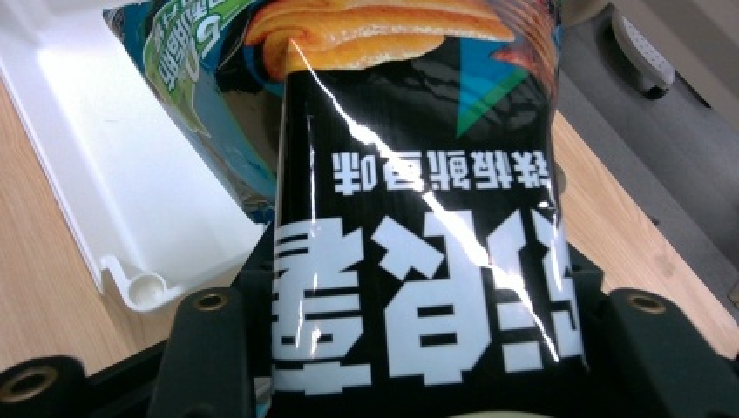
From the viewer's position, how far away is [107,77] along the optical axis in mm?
306

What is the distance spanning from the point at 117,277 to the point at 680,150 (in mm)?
1920

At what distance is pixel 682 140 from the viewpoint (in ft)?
5.02

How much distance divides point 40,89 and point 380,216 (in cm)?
33.7

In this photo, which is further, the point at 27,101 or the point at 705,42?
the point at 705,42

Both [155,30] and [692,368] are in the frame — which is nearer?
[692,368]

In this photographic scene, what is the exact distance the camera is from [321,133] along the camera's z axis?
0.216 ft

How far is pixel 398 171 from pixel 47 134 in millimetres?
299

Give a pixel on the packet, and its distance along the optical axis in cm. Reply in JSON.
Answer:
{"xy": [419, 216], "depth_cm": 6.5}

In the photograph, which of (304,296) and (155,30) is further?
(155,30)

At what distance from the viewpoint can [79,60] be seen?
305 mm

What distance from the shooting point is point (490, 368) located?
0.06 metres

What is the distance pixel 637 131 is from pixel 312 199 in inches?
70.20

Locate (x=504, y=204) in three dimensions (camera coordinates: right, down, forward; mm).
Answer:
(24, -1, 66)

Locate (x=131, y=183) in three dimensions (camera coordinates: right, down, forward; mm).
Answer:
(-177, -19, 280)

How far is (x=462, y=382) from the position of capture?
0.197 feet

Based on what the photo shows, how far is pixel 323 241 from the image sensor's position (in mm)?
64

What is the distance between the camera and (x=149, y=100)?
31.0cm
